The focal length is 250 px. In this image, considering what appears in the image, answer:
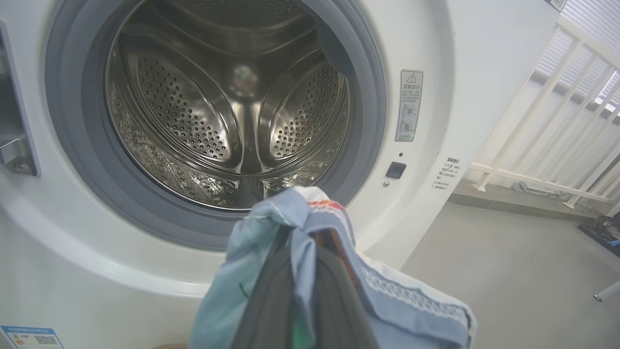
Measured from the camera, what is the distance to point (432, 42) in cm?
23.6

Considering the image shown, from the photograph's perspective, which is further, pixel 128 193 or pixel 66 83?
pixel 128 193

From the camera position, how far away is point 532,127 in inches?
49.52

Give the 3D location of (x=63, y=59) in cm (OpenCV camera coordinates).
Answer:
(-19.2, -9.0, 18.1)

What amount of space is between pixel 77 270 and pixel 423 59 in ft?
1.474

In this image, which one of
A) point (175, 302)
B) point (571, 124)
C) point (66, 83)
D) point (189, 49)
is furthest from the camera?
point (571, 124)

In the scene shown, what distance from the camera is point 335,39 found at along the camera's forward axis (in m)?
0.230

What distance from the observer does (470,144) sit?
30.1 centimetres

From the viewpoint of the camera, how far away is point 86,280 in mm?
292

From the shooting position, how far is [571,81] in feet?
3.682

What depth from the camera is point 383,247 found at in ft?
1.240

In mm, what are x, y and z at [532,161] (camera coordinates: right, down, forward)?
(1281, -71, 1400)

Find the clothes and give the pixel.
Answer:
(406, 305)

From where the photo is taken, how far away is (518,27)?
229 mm

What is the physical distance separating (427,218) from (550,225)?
1.671 m

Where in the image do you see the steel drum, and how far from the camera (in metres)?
(230, 110), 0.553 metres

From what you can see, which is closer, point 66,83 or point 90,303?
point 66,83

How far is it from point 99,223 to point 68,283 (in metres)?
0.098

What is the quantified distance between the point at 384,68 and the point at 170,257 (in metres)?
0.346
